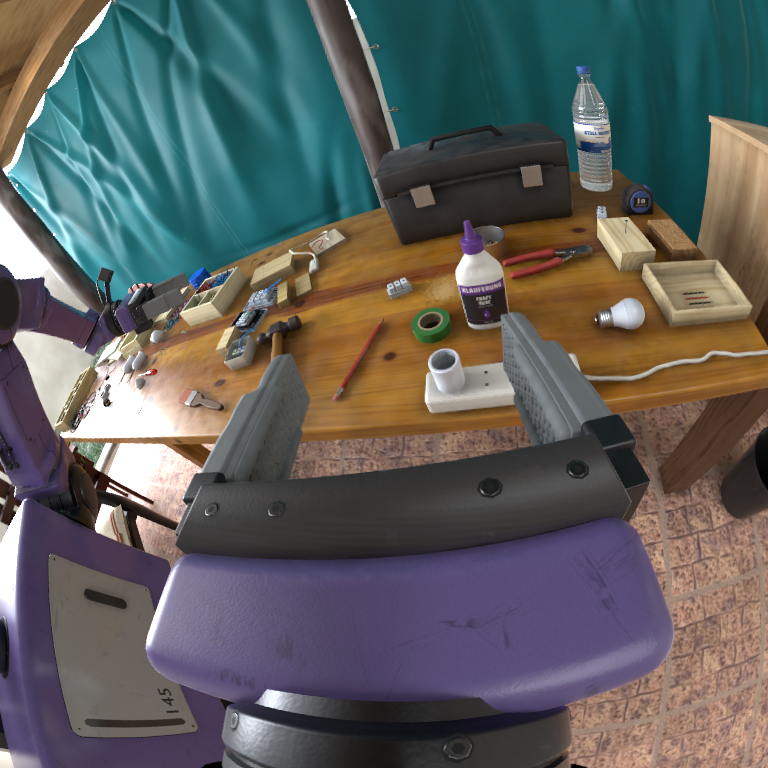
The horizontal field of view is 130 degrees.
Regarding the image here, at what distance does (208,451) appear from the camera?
1.255 metres

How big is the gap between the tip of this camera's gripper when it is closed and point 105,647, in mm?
395

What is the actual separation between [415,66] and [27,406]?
1.512m

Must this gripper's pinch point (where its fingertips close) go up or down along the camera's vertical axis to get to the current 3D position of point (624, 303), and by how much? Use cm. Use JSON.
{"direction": "up", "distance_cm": 10.0}

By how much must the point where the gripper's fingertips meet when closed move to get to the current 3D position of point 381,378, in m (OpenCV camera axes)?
(-0.011, 0.003, 0.358)

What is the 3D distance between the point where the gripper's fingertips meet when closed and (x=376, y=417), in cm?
32.4

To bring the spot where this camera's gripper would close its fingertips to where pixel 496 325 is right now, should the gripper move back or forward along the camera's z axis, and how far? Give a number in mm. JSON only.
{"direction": "forward", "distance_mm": 328}

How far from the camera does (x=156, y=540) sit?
146.9cm

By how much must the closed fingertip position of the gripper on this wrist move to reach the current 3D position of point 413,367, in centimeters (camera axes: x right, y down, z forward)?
(3.7, -1.3, 34.8)

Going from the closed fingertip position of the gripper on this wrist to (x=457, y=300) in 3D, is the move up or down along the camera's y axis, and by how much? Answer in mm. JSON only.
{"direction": "up", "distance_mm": 130}

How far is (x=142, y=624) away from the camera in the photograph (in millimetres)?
249

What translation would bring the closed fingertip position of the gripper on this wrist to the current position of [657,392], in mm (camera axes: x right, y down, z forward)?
(338, 22, 177)

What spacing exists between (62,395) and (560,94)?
6484mm

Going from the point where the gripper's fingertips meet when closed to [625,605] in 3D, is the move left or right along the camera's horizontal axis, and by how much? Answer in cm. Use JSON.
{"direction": "right", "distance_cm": 2.8}

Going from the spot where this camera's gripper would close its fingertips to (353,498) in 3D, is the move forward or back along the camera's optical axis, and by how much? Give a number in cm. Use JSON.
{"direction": "back", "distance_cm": 8.9}

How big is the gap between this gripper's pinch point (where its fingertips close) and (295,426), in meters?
0.055

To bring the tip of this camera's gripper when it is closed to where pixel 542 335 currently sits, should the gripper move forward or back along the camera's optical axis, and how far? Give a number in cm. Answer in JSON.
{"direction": "forward", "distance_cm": 29.5}

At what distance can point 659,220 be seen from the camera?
17.95 inches

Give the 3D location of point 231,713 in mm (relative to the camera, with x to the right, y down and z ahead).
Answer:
(-24, 51, 31)

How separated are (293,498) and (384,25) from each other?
1524mm
